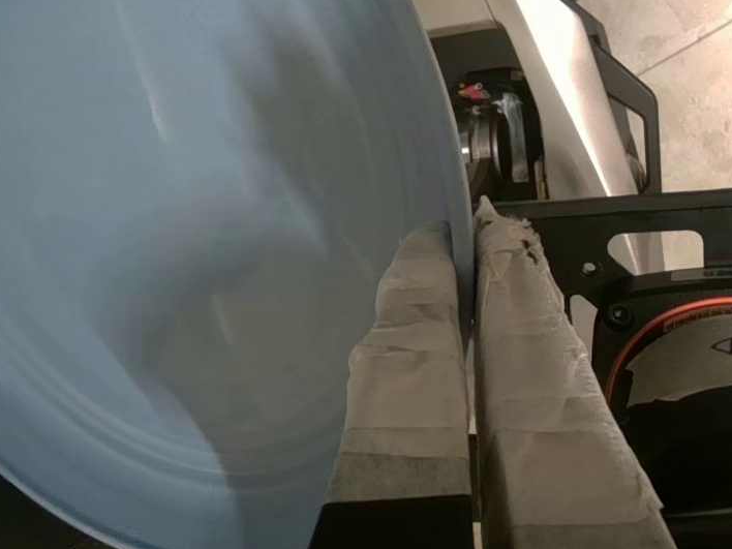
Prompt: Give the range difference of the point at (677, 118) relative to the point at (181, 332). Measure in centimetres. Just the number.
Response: 74.9

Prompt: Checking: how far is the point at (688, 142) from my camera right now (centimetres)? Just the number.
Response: 96.7

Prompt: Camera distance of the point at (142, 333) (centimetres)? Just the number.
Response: 21.4

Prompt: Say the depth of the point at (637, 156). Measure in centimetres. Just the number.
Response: 79.8

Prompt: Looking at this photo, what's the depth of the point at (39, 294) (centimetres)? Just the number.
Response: 21.5

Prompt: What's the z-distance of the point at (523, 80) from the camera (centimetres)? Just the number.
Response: 80.0

